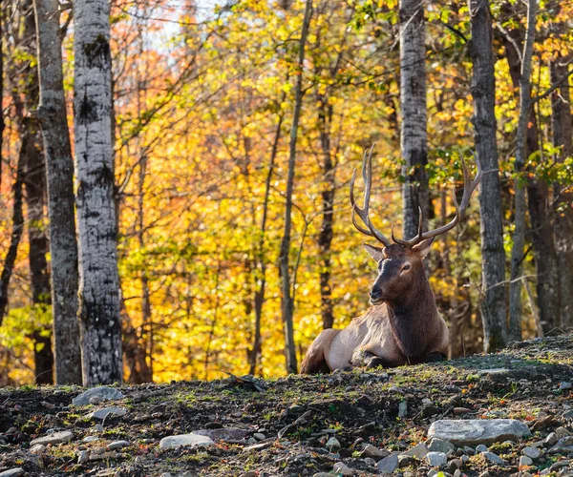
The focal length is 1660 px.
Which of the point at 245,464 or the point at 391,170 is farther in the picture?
the point at 391,170

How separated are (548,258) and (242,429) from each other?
71.9 ft

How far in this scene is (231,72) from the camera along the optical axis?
36.5 meters

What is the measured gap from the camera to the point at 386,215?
42.0 m

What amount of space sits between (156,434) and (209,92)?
96.0 feet

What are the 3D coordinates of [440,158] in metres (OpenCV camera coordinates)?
(2.40, -1.24, 25.83)

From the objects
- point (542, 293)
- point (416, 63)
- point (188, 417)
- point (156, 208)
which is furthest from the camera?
point (156, 208)

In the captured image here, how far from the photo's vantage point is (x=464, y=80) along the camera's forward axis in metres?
34.6

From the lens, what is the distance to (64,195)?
21.2 meters

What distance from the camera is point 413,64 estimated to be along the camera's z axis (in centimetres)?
2217

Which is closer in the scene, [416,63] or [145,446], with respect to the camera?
[145,446]

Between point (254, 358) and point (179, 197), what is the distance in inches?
261

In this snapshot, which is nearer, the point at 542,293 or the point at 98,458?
the point at 98,458

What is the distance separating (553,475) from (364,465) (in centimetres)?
123

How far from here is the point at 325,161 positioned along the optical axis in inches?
1697

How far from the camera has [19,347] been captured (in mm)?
39906

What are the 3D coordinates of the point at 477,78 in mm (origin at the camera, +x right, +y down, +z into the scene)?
(2420, -2021, 20969)

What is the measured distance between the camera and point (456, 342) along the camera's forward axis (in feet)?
140

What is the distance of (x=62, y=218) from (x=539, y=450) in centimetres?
1302

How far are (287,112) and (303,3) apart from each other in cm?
592

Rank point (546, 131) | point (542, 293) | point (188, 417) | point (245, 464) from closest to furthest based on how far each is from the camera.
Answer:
point (245, 464) < point (188, 417) < point (542, 293) < point (546, 131)

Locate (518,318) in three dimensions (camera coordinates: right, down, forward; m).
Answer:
(2.79, 0.96, 19.97)

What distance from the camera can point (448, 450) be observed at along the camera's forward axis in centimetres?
894
